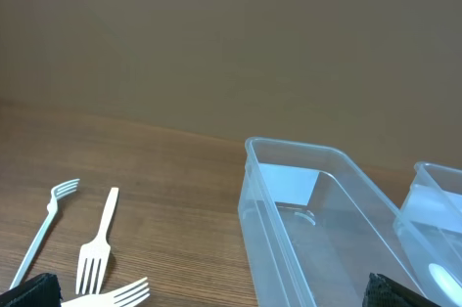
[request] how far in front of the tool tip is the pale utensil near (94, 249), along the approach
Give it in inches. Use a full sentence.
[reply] Depth-wise, along the approach, the pale utensil near (94, 249) lies in front of the fingers by 7.2in.
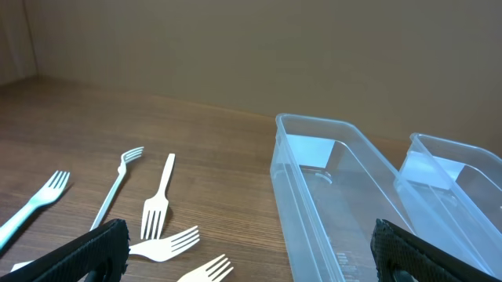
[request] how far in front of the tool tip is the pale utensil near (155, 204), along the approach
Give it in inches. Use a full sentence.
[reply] Depth-wise, along the approach, the pale utensil near (155, 204) lies in front of the fingers by 7.1in.
